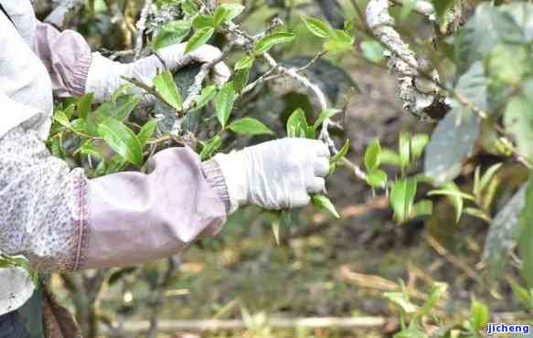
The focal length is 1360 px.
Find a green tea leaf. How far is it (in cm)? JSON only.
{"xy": [451, 145], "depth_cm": 140.7}
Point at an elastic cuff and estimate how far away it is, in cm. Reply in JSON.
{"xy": [217, 183], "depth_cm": 173.0}
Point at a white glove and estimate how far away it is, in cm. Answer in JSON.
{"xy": [149, 69], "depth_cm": 200.6}
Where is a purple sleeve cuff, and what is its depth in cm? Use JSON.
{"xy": [151, 210], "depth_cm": 168.5}
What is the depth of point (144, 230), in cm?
168.9
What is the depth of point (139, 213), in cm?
168.3
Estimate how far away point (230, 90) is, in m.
1.782
